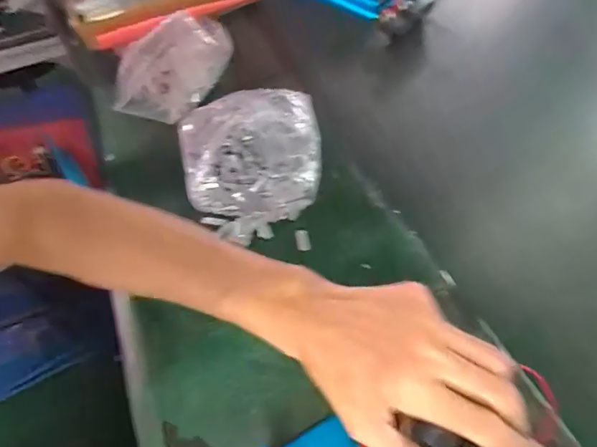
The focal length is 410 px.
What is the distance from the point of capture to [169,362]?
372 millimetres

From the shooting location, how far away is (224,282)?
270 mm

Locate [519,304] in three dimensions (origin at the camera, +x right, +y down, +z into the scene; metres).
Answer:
(0.639, 0.233, 1.188)

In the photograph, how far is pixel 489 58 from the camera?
119.0 centimetres

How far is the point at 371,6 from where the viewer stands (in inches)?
31.37

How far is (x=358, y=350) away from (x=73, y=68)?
0.745 metres

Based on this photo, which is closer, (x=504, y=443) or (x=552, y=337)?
(x=504, y=443)

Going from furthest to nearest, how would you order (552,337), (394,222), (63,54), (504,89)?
(504,89)
(552,337)
(63,54)
(394,222)

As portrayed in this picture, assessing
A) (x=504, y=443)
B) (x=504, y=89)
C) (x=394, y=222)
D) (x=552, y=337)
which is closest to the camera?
(x=504, y=443)

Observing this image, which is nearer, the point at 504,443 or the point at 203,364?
the point at 504,443

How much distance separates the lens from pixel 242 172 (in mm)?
488

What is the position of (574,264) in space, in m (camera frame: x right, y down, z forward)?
(0.737, 0.110, 1.100)

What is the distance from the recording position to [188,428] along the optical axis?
1.106 feet

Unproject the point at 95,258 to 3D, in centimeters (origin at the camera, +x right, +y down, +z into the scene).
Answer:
(-14.3, 2.5, 29.1)

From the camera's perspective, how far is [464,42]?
3.773 feet

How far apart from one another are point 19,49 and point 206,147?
46.8 centimetres

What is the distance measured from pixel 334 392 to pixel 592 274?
3.586 feet

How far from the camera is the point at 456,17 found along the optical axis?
1.072 m

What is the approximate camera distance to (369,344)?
0.231 metres

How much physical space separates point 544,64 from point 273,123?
1085 millimetres

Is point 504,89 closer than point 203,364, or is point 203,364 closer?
point 203,364

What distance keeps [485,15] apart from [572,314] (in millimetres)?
840

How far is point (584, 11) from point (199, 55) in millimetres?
1065
